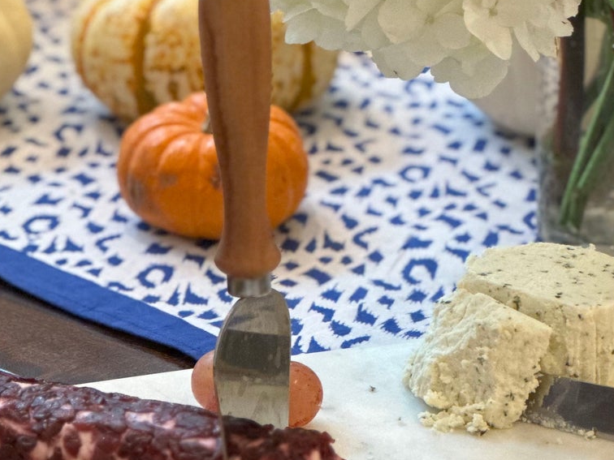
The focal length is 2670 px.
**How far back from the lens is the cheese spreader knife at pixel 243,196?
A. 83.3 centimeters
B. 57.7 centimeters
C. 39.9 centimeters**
A.

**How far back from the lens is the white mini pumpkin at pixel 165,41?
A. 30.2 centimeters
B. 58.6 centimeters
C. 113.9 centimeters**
C.

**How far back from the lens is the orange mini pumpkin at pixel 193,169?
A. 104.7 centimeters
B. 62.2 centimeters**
A.

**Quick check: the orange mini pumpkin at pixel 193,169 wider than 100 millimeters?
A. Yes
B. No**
B.

